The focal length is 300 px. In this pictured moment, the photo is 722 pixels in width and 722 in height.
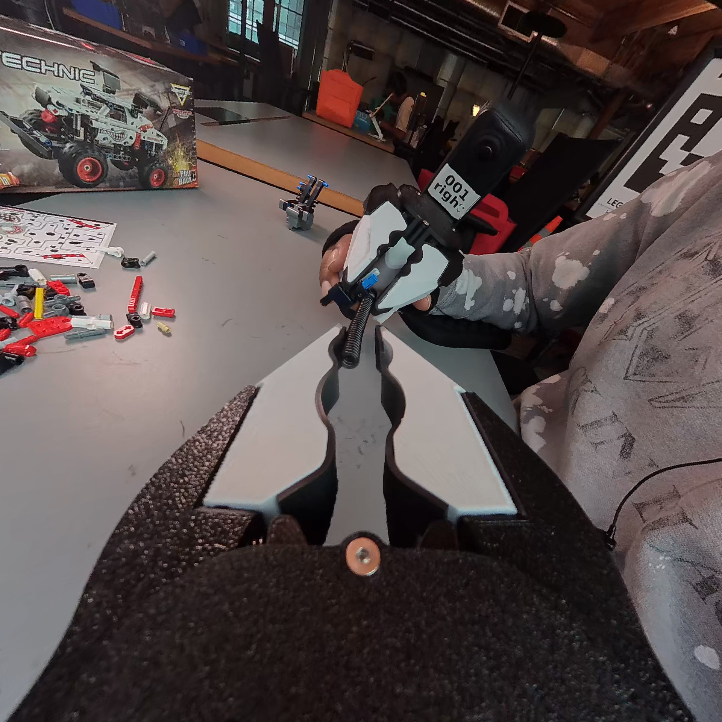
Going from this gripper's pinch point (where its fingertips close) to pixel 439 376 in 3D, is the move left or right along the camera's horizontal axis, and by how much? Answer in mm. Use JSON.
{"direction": "right", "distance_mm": 26}

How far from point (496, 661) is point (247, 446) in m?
0.062

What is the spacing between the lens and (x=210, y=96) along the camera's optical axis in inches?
122.85

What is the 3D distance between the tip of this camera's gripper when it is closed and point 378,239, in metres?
0.078

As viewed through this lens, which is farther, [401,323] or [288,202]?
[288,202]

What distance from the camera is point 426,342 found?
15.22 inches

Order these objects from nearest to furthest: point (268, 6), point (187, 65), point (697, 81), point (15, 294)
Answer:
point (15, 294)
point (697, 81)
point (187, 65)
point (268, 6)

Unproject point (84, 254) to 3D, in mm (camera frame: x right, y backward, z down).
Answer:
(-276, -302, -106)

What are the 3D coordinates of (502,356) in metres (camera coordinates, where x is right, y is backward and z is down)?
(0.215, -0.461, -0.007)

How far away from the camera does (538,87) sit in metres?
4.715

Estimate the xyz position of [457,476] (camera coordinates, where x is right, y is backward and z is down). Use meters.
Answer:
(0.022, -0.069, 0.027)

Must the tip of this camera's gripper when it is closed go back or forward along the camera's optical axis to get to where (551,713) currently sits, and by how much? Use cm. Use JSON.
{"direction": "back", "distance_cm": 11.6}

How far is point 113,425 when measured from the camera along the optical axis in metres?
0.192

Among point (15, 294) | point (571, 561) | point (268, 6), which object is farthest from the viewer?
point (268, 6)

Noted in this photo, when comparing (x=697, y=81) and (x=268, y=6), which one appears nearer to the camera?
(x=697, y=81)

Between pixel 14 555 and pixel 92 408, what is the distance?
3.27 inches

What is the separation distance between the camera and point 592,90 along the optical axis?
15.001ft

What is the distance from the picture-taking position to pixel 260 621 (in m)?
0.044

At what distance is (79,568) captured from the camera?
0.141 m

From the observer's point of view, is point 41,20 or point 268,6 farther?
point 268,6

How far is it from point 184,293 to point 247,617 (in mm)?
328

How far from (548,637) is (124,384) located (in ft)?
0.856

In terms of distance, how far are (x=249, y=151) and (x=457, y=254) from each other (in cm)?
65.0

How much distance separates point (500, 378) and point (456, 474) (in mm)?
343

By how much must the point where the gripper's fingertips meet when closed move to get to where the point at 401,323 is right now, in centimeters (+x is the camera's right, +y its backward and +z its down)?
(5.3, -25.0, -3.6)

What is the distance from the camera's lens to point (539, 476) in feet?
0.229

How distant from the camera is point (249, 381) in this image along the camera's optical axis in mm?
253
